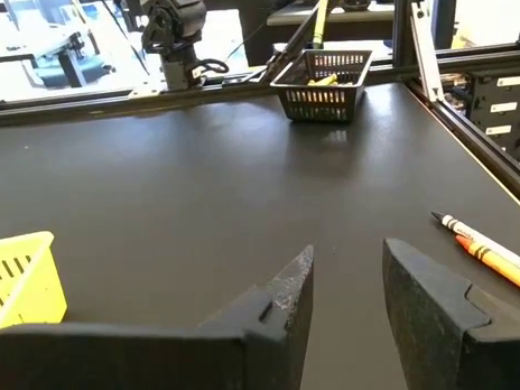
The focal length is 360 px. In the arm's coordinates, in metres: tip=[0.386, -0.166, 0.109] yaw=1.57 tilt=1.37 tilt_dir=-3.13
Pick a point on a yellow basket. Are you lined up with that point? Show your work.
Yellow basket: pixel (2, 284)
Spot straight below the gripper: below the picture
Offset right in the picture ≈ -0.212 m
Offset up in the picture ≈ 0.082 m
Picture right, in the arm's axes = (cos(yaw), sin(yaw)) = (cos(1.57), sin(1.57)) = (0.001, 1.000)
Picture up, in the arm's axes = (-sin(yaw), cos(yaw)) = (-1.000, 0.001)
Move = offset right × picture right + offset up × picture up = -0.212 × (0.001, 1.000) + 0.082 × (-1.000, 0.001) = (-0.082, -0.212) m
Target = tip + move = (0.386, -0.166) + (-0.082, -0.212) = (0.304, -0.378) m
Length of the move = √((-0.082)² + (-0.212)²) = 0.227 m
Lined up (within 0.02 m)? 0.227 ≥ 0.02, so no
